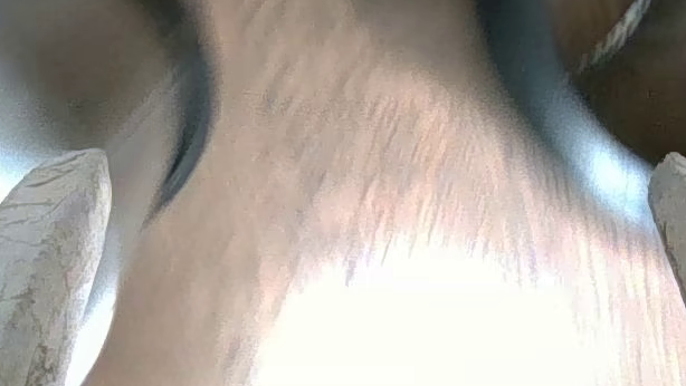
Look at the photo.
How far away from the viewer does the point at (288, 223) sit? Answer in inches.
21.8 in.

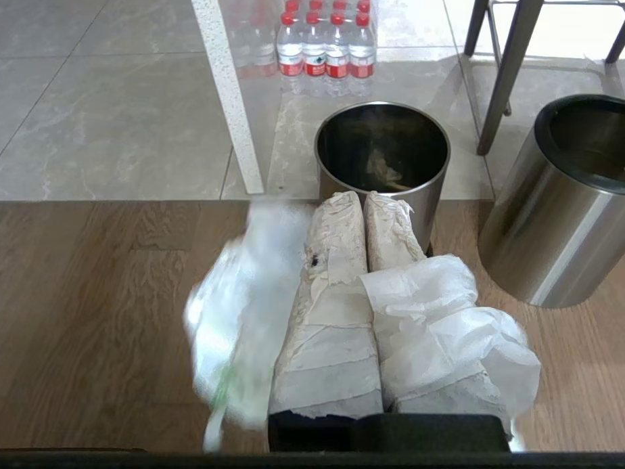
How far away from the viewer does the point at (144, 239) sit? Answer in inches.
37.2 in.

